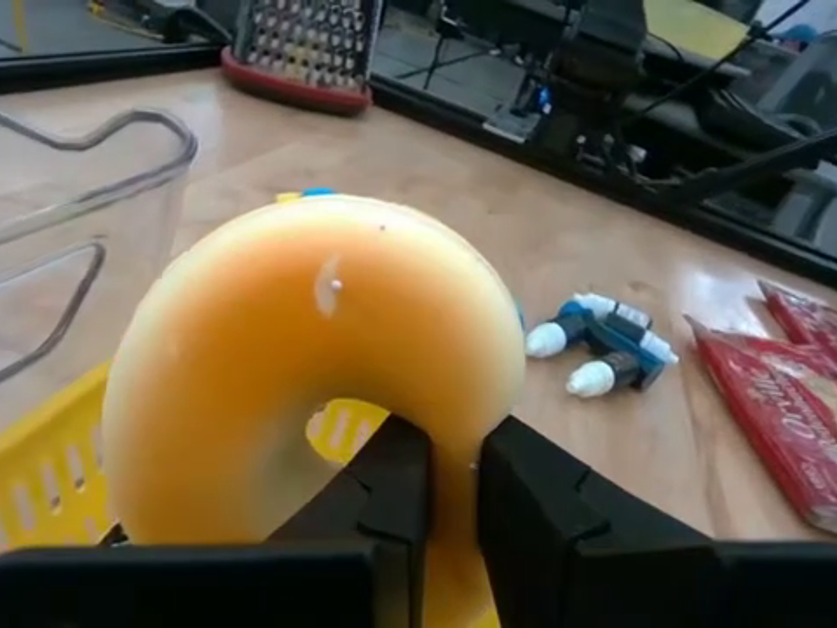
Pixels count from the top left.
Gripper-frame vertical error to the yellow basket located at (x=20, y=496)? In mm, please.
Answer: Down 23 millimetres.
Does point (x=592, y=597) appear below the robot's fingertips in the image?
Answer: Yes.
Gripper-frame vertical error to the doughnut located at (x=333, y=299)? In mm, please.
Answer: Up 29 millimetres.
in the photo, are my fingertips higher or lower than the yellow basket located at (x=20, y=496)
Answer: Higher.
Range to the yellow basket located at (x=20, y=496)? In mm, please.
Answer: Approximately 123 millimetres.
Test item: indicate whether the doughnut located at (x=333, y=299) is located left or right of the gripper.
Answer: Left.
